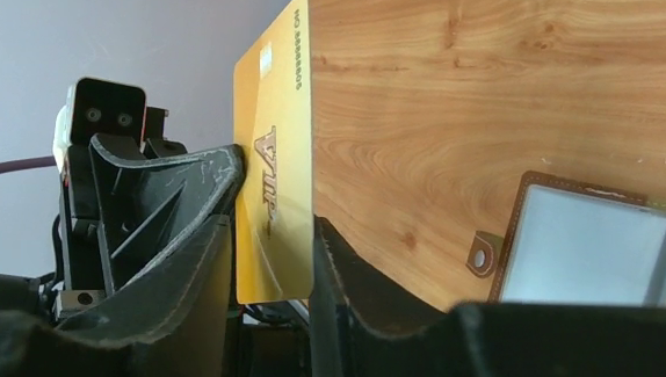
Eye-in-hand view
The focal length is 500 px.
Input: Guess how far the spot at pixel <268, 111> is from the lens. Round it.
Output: 0.15 metres.
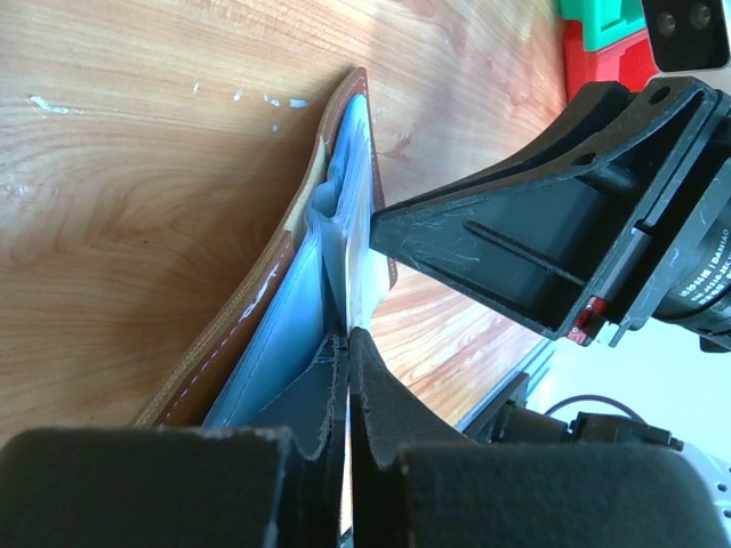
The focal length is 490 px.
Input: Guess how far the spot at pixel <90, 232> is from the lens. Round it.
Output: 0.11 metres.
